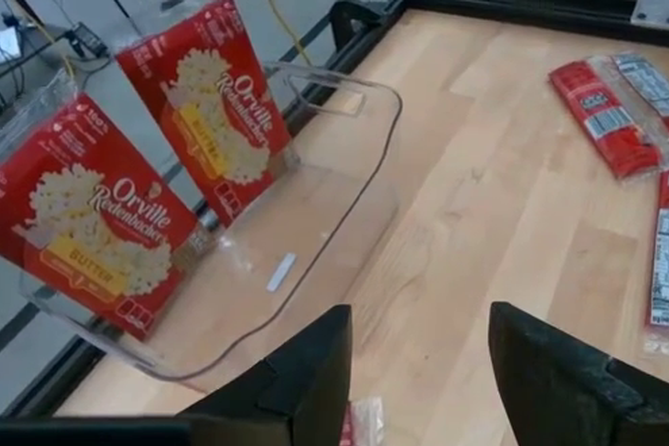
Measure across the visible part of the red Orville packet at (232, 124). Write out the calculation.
Actual size ≈ 14.8 cm
Opposite edges: (172, 27), (270, 185)
Size in pixels = sqrt((270 - 172)^2 + (185 - 27)^2) = 186 px
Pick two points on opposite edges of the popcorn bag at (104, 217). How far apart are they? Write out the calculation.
Actual size ≈ 15.0 cm
Opposite edges: (4, 151), (185, 272)
Size in pixels = sqrt((185 - 4)^2 + (272 - 151)^2) = 218 px
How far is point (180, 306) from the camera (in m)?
0.365
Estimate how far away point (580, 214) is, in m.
0.374
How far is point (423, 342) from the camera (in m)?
0.324
